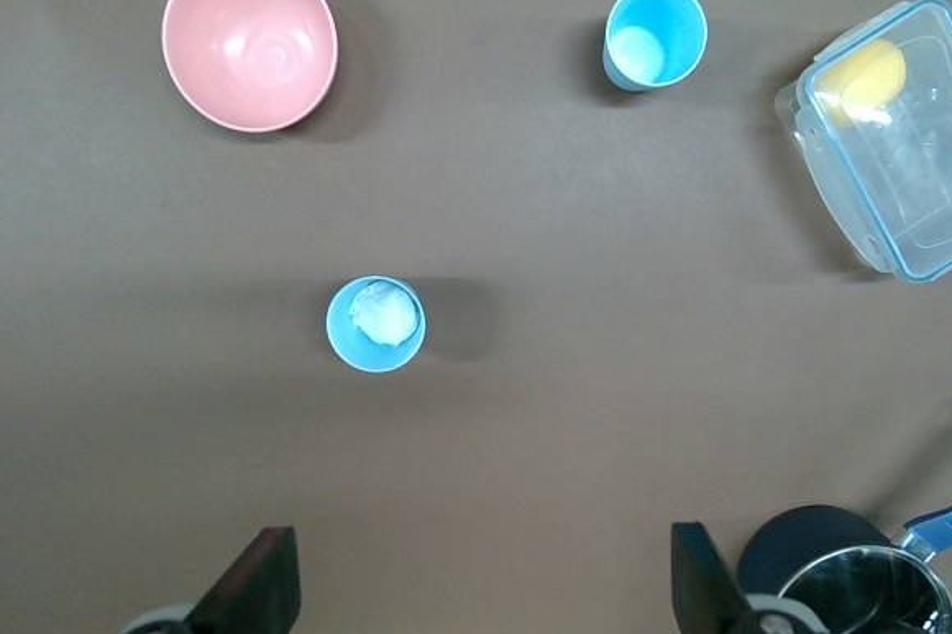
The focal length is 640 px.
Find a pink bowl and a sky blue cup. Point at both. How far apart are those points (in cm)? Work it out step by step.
Pink bowl: pixel (250, 27), depth ≈ 51.9 cm
Sky blue cup: pixel (659, 23), depth ≈ 52.3 cm
Difference in the image plane ≈ 33.7 cm
Depth difference = 52.3 − 51.9 = 0.4 cm
Distance = √(difference in the image plane² + depth difference²) = √(33.7² + 0.4²) = 33.7 cm
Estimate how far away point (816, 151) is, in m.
0.516
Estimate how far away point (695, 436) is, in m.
0.603
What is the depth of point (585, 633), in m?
0.631
